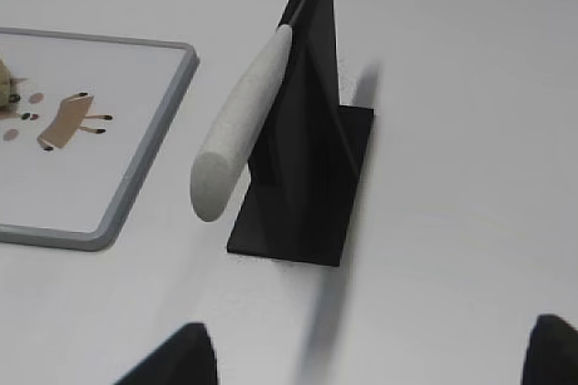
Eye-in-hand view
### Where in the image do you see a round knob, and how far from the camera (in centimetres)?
can't see any round knob

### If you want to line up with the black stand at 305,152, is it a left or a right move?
left

